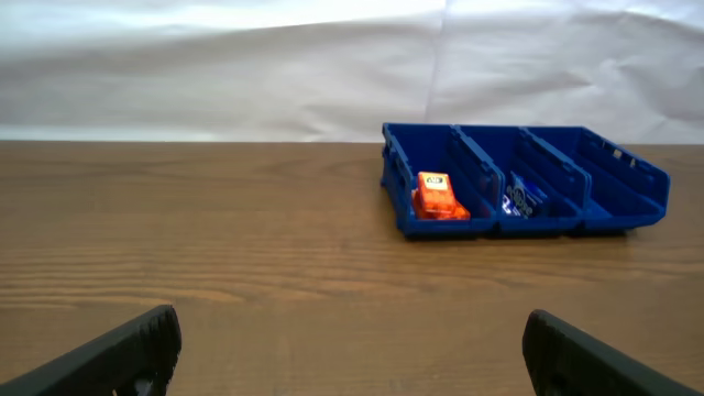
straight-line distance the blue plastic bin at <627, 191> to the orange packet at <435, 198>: 241 mm
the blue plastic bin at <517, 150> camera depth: 494 mm
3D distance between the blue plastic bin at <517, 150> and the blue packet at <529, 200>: 99 mm
